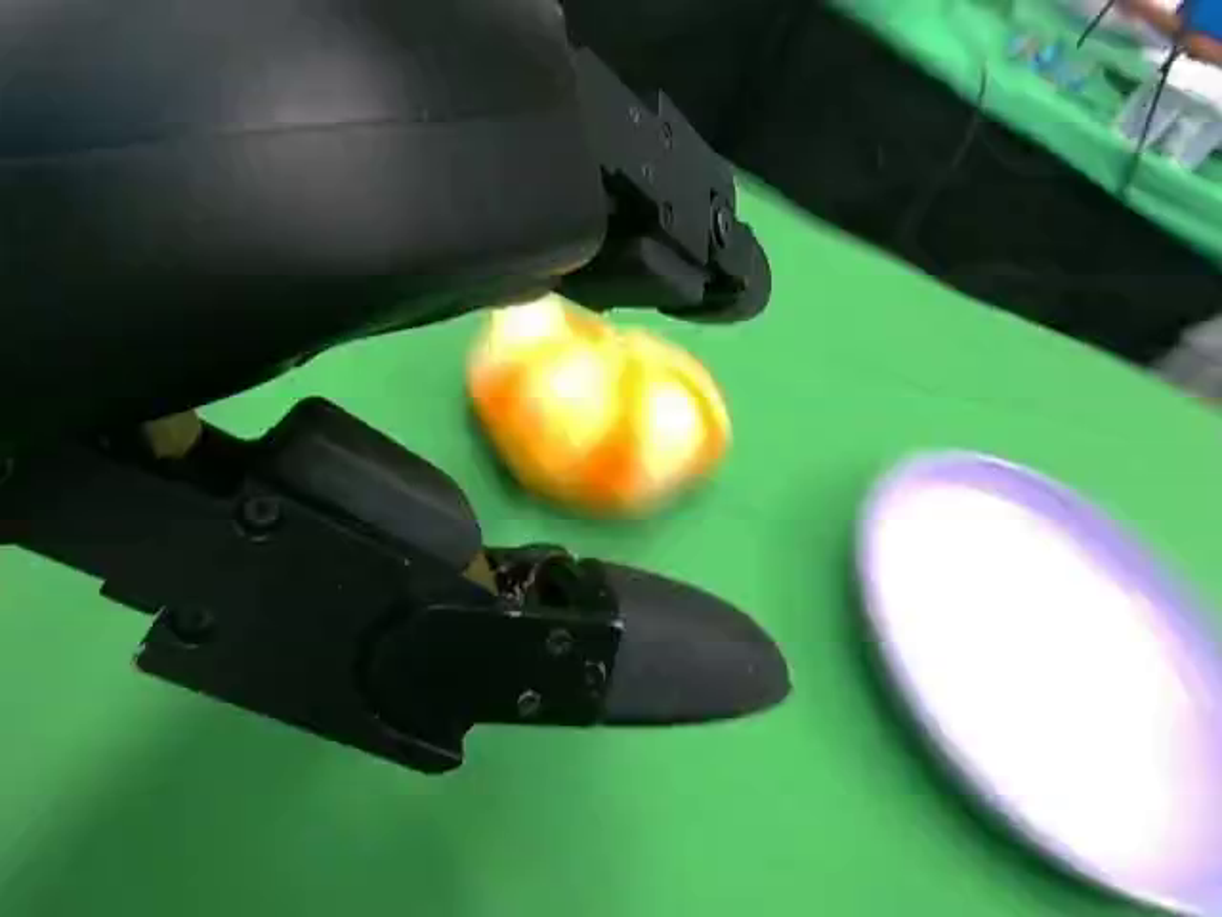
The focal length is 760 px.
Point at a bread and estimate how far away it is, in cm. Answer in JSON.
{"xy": [594, 417], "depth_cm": 27.0}
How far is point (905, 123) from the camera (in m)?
0.858
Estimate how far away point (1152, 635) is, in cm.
34.7
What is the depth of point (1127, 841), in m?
0.260
